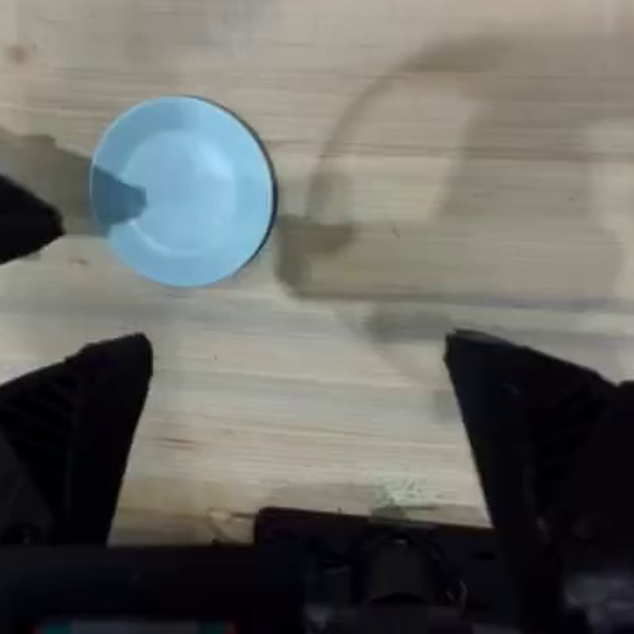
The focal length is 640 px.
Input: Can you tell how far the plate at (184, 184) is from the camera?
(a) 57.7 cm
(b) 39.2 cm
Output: (b) 39.2 cm
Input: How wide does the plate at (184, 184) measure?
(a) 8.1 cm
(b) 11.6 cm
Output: (b) 11.6 cm
